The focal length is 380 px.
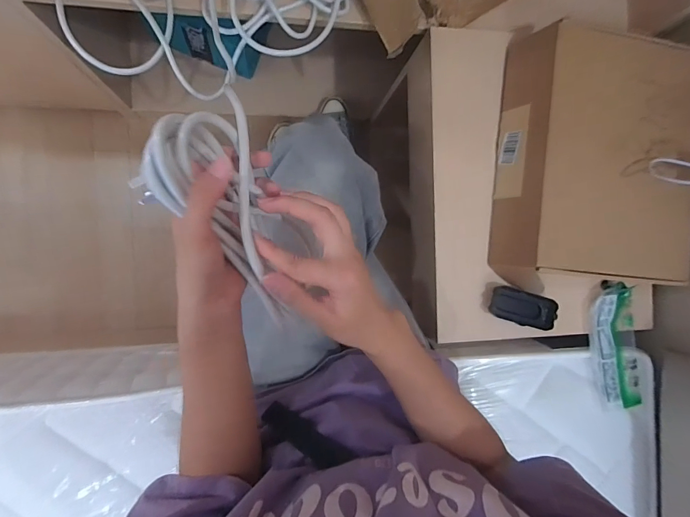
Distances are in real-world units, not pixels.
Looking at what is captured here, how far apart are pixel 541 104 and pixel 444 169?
15.6 cm

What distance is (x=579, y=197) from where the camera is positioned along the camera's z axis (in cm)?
58.0

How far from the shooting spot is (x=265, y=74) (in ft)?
3.20

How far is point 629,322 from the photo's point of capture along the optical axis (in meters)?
0.62

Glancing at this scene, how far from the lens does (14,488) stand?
501 millimetres

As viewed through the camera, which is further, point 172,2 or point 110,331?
point 110,331

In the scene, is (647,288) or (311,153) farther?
(647,288)

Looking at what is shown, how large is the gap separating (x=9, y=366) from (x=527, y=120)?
3.040 ft

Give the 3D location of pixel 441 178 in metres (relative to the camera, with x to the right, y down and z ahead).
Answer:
(0.150, -0.124, 0.586)

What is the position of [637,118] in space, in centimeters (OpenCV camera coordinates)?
(41.3, -19.8, 53.3)

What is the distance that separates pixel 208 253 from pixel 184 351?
0.09 m

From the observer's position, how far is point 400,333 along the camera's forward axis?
0.35 metres

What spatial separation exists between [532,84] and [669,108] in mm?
187

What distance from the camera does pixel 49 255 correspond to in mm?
908

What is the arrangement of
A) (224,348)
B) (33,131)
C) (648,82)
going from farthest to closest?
1. (33,131)
2. (648,82)
3. (224,348)

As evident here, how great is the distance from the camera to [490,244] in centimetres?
60.1

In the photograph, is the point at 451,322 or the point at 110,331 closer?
the point at 451,322

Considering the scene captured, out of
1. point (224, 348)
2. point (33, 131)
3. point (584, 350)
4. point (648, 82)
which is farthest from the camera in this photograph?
point (33, 131)

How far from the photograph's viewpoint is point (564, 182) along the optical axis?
0.57 meters

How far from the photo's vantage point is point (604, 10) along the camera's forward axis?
2.182ft

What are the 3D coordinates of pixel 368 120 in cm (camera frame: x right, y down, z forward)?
(6.1, -35.7, 97.9)

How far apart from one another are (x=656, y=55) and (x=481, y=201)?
0.946ft

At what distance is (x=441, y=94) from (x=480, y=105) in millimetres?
72
